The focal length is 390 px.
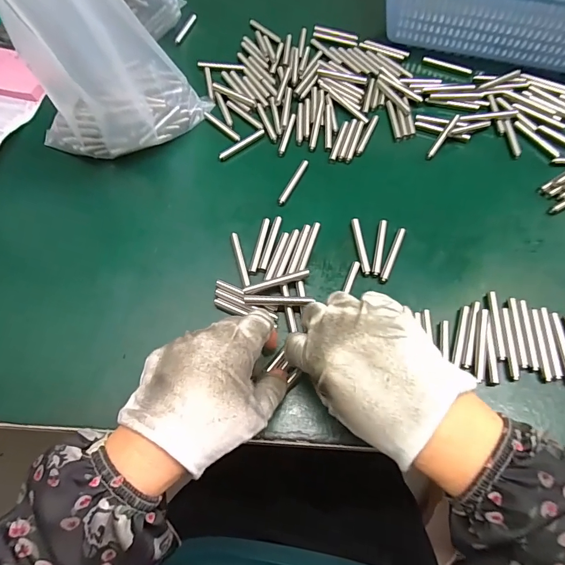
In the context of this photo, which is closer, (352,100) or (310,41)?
(352,100)

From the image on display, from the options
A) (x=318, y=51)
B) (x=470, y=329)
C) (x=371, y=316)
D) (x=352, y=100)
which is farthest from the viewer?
(x=318, y=51)

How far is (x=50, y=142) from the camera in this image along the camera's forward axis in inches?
16.49

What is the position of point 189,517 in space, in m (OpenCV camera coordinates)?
(-0.103, 0.261, 0.433)

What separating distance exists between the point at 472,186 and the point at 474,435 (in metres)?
0.263

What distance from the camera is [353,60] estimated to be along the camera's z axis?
474 millimetres

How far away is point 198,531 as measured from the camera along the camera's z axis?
428 mm

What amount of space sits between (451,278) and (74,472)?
31.1 cm

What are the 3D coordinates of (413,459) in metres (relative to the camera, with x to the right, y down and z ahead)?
(0.071, 0.095, 0.210)

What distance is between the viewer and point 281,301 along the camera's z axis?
328 millimetres

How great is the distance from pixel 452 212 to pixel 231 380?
268mm

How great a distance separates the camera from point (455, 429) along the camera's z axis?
21.3 cm

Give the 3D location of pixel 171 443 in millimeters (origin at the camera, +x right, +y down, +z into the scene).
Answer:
(-61, 89, 214)

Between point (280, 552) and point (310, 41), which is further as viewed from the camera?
point (310, 41)

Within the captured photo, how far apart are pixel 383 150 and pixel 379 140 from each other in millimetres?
14

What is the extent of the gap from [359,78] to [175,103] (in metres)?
0.215

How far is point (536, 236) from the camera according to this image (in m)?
0.360

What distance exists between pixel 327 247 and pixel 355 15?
0.398 metres

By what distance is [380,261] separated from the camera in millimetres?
344

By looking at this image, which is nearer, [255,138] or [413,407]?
[413,407]

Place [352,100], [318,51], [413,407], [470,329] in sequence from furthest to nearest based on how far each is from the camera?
[318,51] > [352,100] > [470,329] > [413,407]

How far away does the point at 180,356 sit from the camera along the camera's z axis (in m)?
0.250

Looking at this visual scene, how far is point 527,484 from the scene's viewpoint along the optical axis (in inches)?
7.58
